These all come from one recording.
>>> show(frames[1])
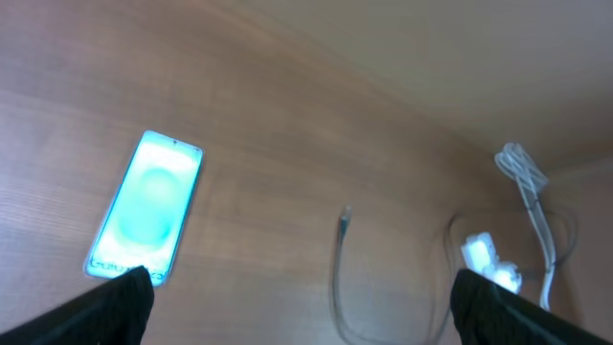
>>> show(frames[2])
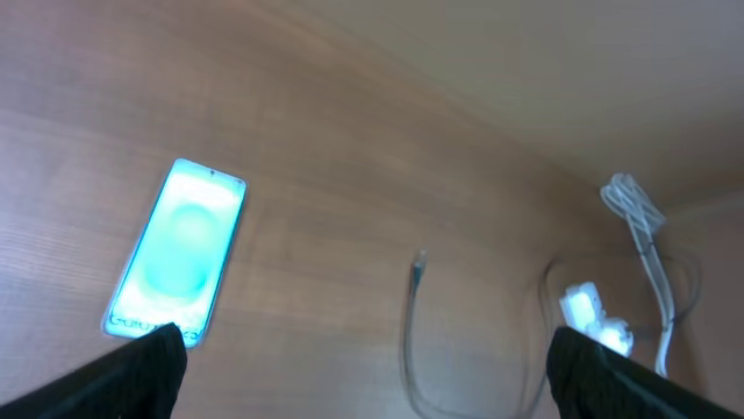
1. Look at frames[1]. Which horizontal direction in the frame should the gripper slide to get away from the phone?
right
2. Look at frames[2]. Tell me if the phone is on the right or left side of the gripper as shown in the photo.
left
